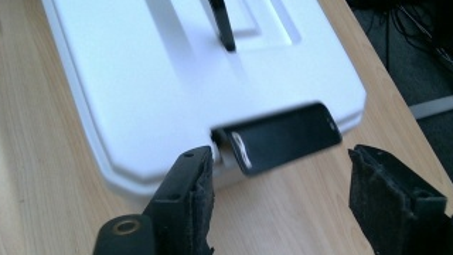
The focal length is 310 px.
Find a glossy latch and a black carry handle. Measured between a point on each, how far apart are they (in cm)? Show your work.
Glossy latch: at (285, 138), depth ~ 15.6 cm
Black carry handle: at (218, 10), depth ~ 16.1 cm
Gap in the image plane ~ 7.5 cm
Depth gap = 16.1 - 15.6 = 0.5 cm
Distance = sqrt(gap in the image plane**2 + depth gap**2) = sqrt(7.5**2 + 0.5**2) = 7.5 cm
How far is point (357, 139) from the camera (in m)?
0.393
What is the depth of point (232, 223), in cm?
29.9
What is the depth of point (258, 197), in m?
0.318
